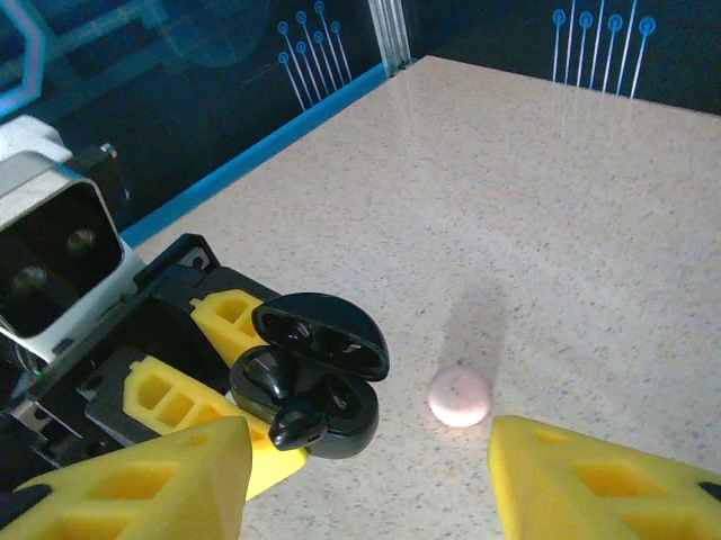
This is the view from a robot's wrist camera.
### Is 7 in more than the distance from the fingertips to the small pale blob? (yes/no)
No

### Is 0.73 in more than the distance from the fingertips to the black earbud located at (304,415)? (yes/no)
No

